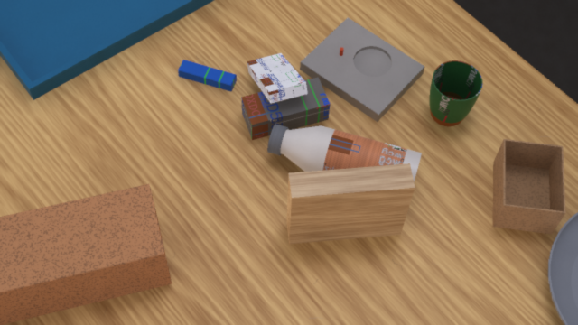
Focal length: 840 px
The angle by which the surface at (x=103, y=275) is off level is 90 degrees.
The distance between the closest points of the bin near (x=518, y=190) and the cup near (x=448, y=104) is 2.0 inches.
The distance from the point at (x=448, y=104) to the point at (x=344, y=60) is 5.3 inches.
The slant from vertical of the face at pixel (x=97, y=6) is 90 degrees.
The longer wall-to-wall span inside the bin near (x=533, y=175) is 2.9 inches.
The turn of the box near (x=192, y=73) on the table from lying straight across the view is 19 degrees.
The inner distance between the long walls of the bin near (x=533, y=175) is 2.2 inches.
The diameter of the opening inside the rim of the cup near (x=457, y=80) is 1.9 inches.
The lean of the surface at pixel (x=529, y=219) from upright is 0 degrees.
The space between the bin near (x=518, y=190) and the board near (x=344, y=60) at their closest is 4.8 inches.
